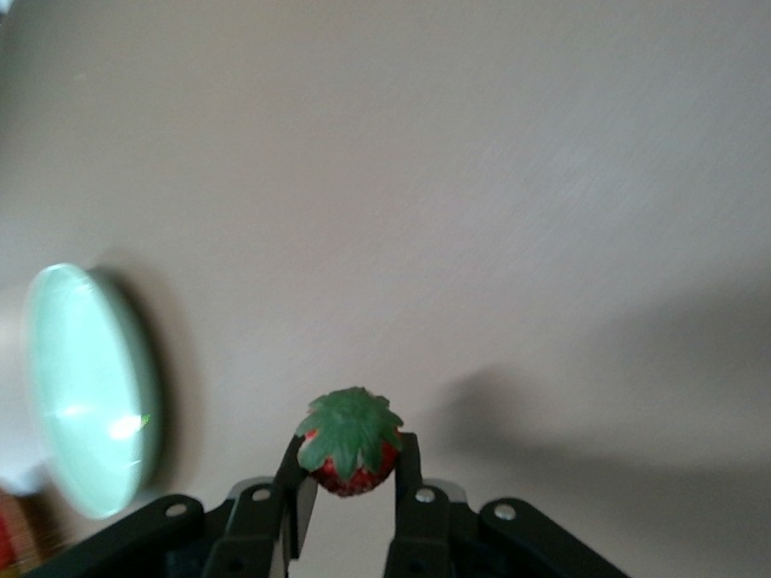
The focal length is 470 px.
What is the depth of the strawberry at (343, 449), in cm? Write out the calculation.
True size ≈ 3.3 cm
Edge pixels: (325, 486), (373, 394)
Size in pixels = √((373 − 325)² + (486 − 394)²) = 104 px
Depth = focal length × true size / size in pixels = 470 × 3.3 / 104 = 14.9 cm
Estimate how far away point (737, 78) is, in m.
0.129
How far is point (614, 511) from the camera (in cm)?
15.9
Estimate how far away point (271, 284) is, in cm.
25.4
